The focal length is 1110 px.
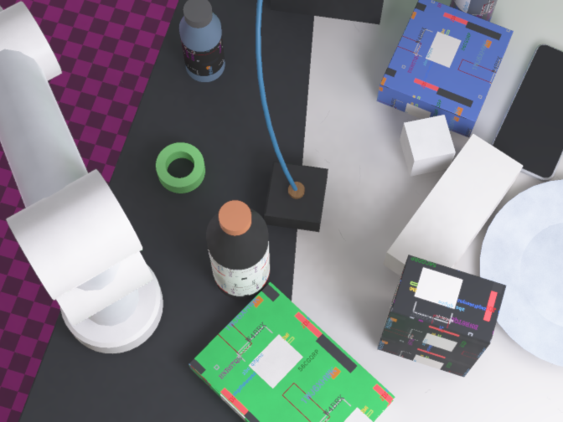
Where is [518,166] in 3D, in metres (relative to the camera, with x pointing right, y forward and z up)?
(0.254, 1.186, 0.048)

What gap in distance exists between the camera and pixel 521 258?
1.192m

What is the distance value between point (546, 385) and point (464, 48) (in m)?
0.379

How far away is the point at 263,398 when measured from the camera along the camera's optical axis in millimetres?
1123

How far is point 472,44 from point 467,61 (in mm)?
22

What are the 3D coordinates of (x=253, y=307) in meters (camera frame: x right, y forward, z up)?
(-0.029, 1.156, -0.101)

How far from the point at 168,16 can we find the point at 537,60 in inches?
45.78

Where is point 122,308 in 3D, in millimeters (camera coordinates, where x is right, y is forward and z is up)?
(-158, 1101, -97)

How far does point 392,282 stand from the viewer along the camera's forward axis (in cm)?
118.7

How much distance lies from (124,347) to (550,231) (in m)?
0.475

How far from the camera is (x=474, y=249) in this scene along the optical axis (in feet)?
3.936

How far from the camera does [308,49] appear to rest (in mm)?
1283

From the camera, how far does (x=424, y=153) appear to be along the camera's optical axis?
1.189 metres

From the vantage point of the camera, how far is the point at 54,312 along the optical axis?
6.778 ft

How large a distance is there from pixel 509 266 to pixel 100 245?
48.0 centimetres

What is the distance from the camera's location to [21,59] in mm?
1043

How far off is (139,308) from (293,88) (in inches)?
12.41

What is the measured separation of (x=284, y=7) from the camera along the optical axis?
1.289 meters
